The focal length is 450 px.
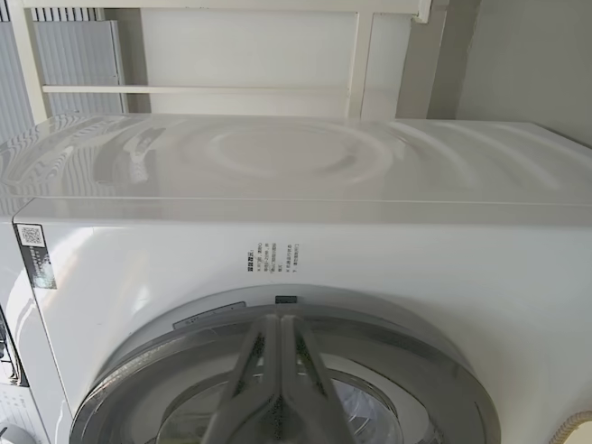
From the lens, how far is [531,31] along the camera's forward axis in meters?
0.77

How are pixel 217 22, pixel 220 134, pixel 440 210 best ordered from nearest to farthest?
pixel 440 210
pixel 220 134
pixel 217 22

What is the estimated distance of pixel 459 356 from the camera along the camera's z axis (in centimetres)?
41.0

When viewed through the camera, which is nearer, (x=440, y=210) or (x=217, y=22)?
(x=440, y=210)

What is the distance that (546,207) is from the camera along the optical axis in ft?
1.43

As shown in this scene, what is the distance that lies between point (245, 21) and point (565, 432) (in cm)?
97.3

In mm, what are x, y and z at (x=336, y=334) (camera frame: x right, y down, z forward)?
(34, 95, 370)

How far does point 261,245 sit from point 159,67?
0.83m

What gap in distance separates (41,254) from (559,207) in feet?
1.59

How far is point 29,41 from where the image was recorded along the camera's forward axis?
868 millimetres

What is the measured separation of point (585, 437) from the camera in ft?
1.54

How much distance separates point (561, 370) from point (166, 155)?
19.25 inches

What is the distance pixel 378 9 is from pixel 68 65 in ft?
2.35

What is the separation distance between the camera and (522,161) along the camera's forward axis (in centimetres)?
55.9

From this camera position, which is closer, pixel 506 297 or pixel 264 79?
pixel 506 297

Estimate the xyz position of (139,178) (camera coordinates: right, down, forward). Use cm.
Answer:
(-15.6, -4.4, 43.2)

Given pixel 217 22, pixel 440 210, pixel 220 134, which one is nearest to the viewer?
pixel 440 210

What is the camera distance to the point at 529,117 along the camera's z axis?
772 millimetres

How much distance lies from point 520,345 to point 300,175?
0.929 ft

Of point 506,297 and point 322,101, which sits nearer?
point 506,297

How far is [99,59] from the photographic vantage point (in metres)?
1.01

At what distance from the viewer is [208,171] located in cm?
45.8

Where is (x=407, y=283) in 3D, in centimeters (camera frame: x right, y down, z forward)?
(10.2, 5.7, 41.0)
